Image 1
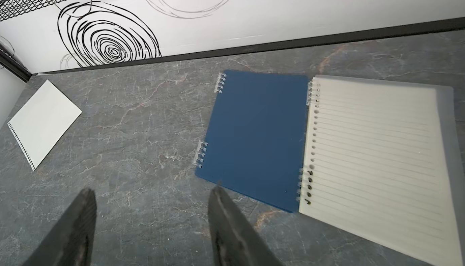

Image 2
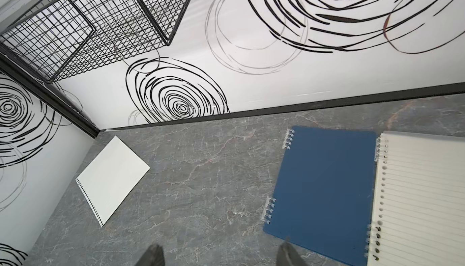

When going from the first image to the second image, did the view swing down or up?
up
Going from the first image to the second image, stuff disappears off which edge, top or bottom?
bottom
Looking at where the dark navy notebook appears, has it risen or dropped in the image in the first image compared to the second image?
risen
